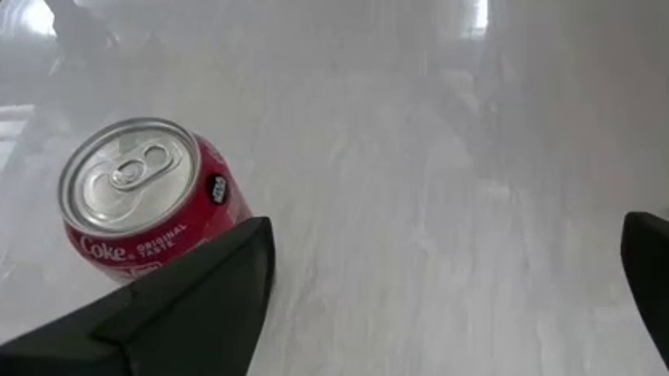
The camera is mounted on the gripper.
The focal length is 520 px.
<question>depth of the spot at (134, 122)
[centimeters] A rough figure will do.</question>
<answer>23</answer>
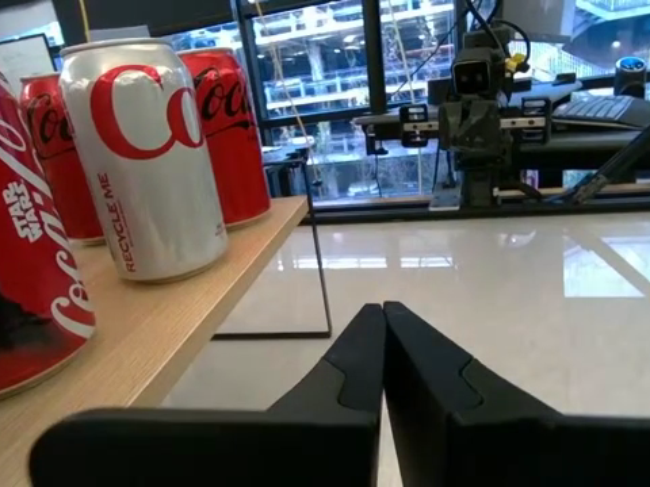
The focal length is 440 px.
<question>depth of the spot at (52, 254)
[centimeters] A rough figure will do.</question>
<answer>16</answer>
